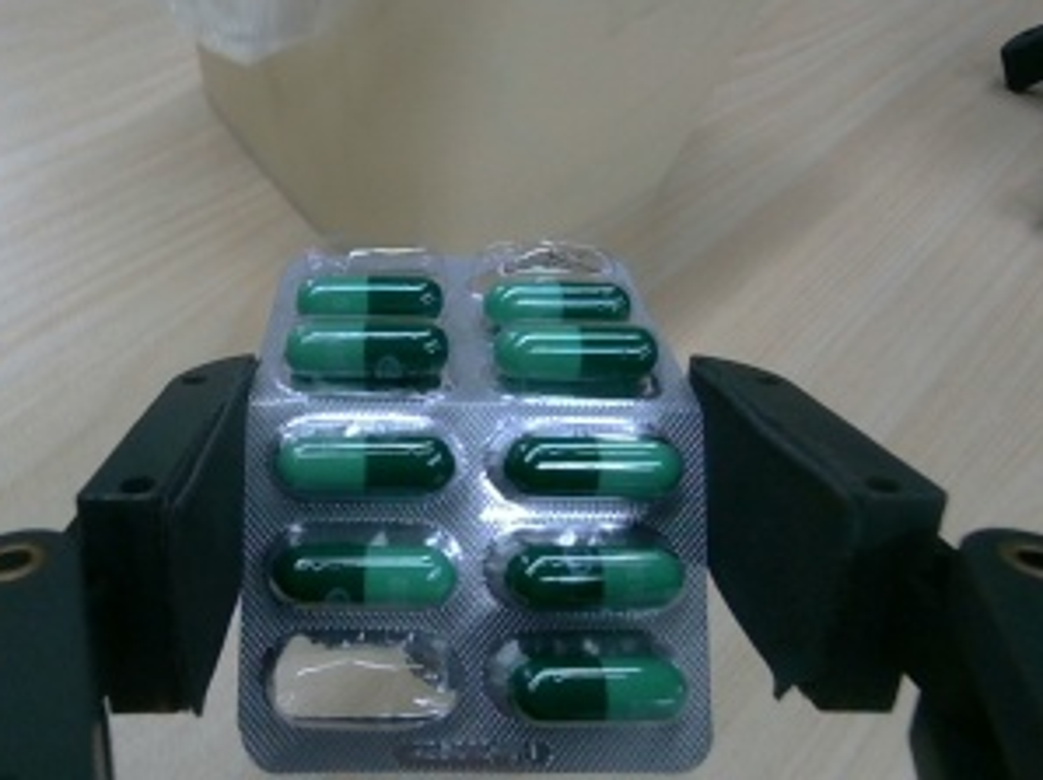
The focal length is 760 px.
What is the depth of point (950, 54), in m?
0.37
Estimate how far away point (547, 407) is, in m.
0.09
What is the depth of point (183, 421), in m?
0.08
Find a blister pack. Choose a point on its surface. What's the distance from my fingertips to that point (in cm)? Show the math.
Where the fingertips would meet: at (478, 411), depth ≈ 11.4 cm
Blister pack: at (477, 508), depth ≈ 8.5 cm
Forward = object depth − fingertip depth = 8.5 − 11.4 = -2.9 cm
Right of the fingertips ≈ -0.2 cm
Down from the fingertips ≈ 0.9 cm
Total distance = √(forward² + right² + down²) = √((-2.9)² + (-0.2)² + 0.9²) = 3.0 cm
